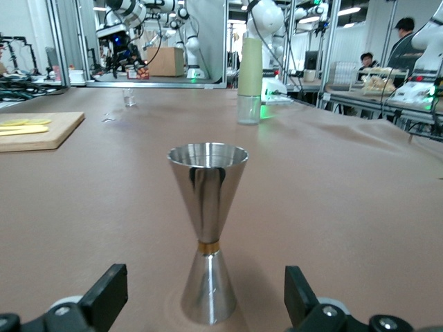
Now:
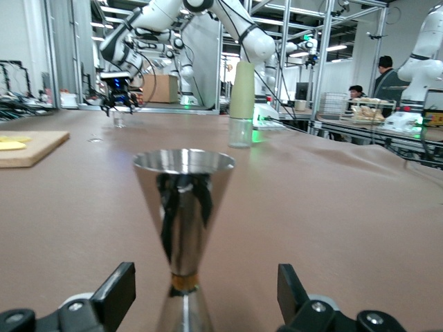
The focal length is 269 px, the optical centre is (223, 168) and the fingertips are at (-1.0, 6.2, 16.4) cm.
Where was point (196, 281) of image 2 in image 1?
[218, 247]
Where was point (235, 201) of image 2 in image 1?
[246, 178]
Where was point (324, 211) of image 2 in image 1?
[327, 186]
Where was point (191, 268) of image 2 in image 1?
[213, 236]
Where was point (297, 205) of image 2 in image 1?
[302, 181]
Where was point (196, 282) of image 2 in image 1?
[218, 248]
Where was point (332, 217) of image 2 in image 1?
[335, 192]
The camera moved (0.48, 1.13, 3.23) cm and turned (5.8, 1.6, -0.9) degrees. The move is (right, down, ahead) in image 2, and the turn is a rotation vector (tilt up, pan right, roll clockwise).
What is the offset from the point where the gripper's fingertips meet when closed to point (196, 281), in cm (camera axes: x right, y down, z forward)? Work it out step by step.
Match in image 1: (218, 247)
Lens distortion: small, but there's too little parallax to triangulate reliably
Depth by eye: about 14.8 cm
Right of the camera = (x - centre x) * depth / focal length = (196 - 223) * 14.8 / 269 = -1.5 cm
Down from the camera = (y - centre y) * depth / focal length = (281 - 168) * 14.8 / 269 = 6.2 cm
Offset = (right, down, depth) - fingertips = (-1.5, 6.2, 14.8) - (-1.0, 6.2, 16.4) = (-0.5, 0.0, -1.6) cm
Is that point where the fingertips would close? yes
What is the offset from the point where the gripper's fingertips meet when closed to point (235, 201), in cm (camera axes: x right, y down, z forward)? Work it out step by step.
Match in image 1: (246, 178)
Lens distortion: small
With the camera's turn undone = (246, 178) rotated by (-5.8, -1.6, 0.9) degrees = (238, 206)
Parallax in y = 206 - 201 = 5 px, too small to triangulate
Depth by eye: about 38.3 cm
Right of the camera = (x - centre x) * depth / focal length = (235 - 223) * 38.3 / 269 = 1.7 cm
Down from the camera = (y - centre y) * depth / focal length = (201 - 168) * 38.3 / 269 = 4.7 cm
Offset = (right, down, depth) - fingertips = (1.7, 4.7, 38.3) - (-1.0, 6.2, 16.4) = (2.7, -1.5, 21.9) cm
Is that point where the fingertips would close? no
